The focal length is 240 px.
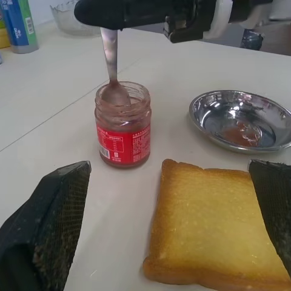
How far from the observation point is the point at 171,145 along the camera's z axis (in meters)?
0.29

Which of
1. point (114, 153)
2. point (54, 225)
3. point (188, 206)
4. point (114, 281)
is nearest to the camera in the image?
point (54, 225)

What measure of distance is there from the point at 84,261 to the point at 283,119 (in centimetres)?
28.8

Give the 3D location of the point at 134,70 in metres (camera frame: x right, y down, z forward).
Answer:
(-0.021, -0.145, 0.465)

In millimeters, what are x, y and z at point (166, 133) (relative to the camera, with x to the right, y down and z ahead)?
(27, -15, 310)

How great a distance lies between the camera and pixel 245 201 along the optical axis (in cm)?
20.1

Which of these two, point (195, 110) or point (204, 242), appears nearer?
point (204, 242)

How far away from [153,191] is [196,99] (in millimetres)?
159

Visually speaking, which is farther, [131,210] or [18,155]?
[18,155]

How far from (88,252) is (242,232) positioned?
0.12 m

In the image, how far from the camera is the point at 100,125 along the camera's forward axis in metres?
0.23

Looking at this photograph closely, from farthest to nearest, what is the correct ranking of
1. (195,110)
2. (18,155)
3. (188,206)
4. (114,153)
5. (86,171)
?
(195,110)
(18,155)
(114,153)
(188,206)
(86,171)

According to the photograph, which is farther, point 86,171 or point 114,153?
point 114,153

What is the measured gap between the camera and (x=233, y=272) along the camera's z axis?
6.32 inches

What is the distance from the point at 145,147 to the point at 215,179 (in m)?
0.08

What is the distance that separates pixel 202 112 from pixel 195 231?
190mm

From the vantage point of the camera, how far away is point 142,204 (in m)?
0.23

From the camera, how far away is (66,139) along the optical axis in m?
0.30

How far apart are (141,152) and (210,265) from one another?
123 mm

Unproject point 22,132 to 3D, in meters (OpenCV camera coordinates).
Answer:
(-0.157, -0.017, 0.310)

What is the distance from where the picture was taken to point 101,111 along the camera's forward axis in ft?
0.72

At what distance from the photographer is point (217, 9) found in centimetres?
18.4

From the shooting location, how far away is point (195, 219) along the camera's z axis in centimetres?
19.0
